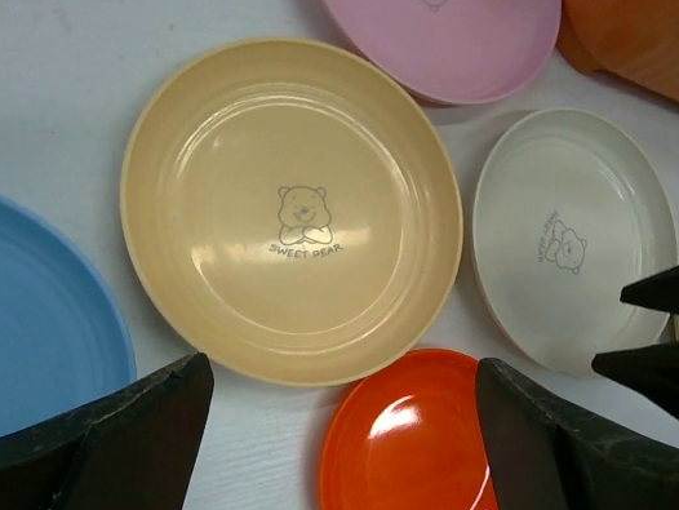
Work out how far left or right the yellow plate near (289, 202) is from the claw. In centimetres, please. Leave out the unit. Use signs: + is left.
3.8
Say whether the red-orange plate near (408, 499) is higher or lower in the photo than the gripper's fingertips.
Lower.
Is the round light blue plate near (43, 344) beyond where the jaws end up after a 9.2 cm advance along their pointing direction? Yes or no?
No.
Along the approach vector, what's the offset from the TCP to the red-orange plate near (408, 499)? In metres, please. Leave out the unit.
0.030
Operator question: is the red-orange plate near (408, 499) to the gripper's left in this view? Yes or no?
No.
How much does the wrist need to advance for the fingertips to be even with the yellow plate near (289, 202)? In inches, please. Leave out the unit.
6.4
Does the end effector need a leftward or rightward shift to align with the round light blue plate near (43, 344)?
left
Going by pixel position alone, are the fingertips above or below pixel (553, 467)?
Above.
